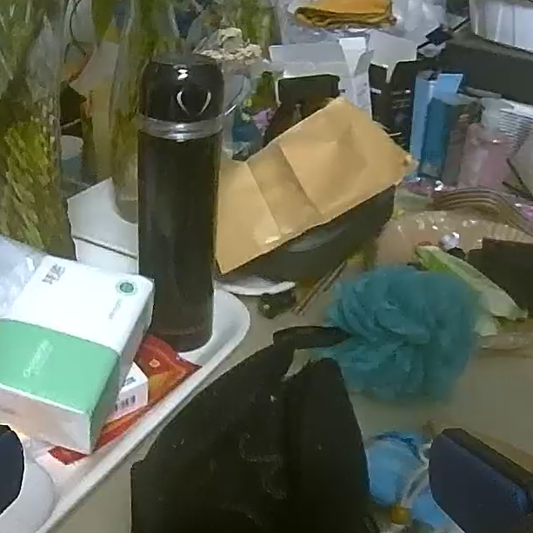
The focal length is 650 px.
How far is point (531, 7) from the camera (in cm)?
82.7
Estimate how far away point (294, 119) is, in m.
0.815
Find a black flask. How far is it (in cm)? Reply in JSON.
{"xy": [181, 91], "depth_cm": 44.2}
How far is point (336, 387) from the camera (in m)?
0.351
